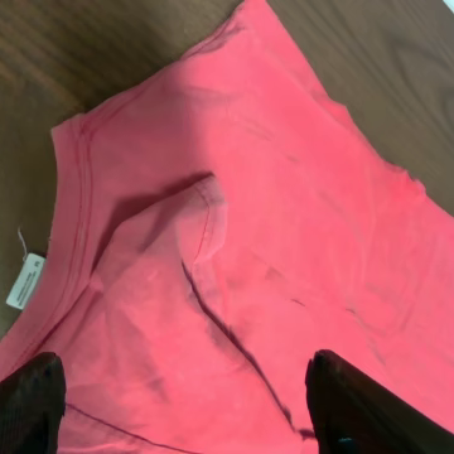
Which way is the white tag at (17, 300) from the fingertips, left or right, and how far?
I'd say 10 cm left.
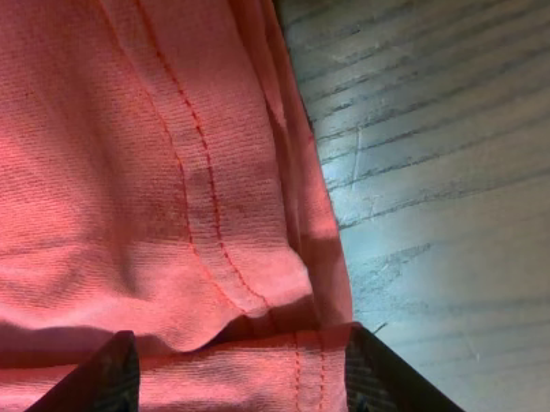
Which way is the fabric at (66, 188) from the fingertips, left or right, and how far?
I'd say 4 cm left.
